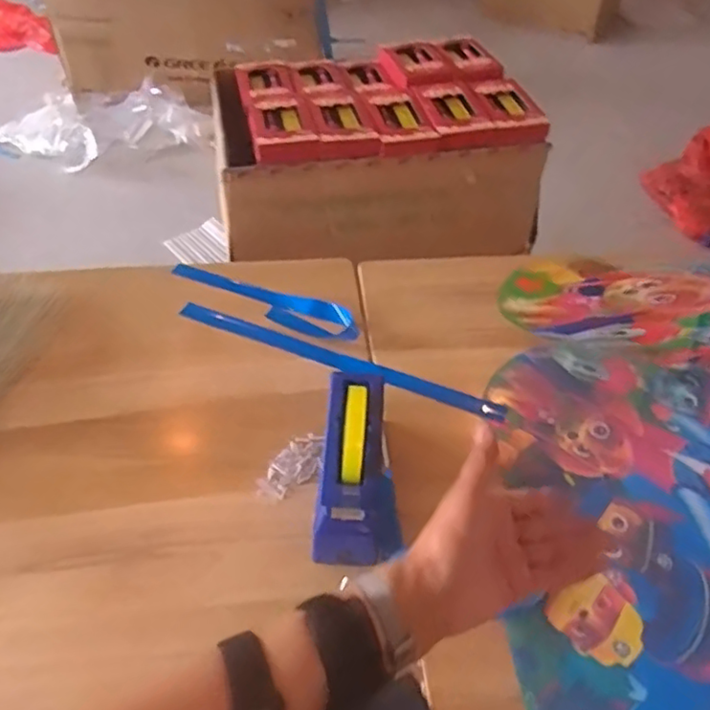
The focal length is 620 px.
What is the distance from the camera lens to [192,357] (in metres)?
0.918

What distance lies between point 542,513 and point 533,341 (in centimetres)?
48.8

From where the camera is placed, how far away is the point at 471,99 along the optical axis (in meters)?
1.173

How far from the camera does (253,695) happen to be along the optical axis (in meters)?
0.348

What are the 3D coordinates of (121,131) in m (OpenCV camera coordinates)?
(-0.885, -0.845, 2.358)

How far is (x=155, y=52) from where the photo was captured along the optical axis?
252.3 centimetres

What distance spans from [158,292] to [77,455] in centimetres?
29.9

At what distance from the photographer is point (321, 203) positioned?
114.1 centimetres

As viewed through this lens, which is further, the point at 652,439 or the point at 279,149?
the point at 279,149

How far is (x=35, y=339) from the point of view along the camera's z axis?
91.0 centimetres

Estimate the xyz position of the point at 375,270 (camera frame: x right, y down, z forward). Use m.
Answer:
(0.034, -0.141, 1.038)

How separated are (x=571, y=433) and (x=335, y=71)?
93.2 centimetres

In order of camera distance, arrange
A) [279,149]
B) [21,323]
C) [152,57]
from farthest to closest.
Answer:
[152,57], [279,149], [21,323]

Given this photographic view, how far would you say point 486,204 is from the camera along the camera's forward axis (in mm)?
1162

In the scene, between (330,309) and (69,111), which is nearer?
(330,309)

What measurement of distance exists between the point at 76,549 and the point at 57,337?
364mm

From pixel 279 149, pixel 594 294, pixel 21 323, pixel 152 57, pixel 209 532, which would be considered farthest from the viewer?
pixel 152 57

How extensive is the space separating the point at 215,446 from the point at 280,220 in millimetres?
504

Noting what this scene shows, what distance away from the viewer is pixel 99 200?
2.214m

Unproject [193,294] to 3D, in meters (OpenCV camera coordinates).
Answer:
(-0.257, -0.097, 0.994)

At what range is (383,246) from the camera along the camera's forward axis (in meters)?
1.202

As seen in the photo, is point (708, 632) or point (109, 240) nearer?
point (708, 632)

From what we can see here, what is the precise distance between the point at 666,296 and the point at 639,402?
29.9 centimetres
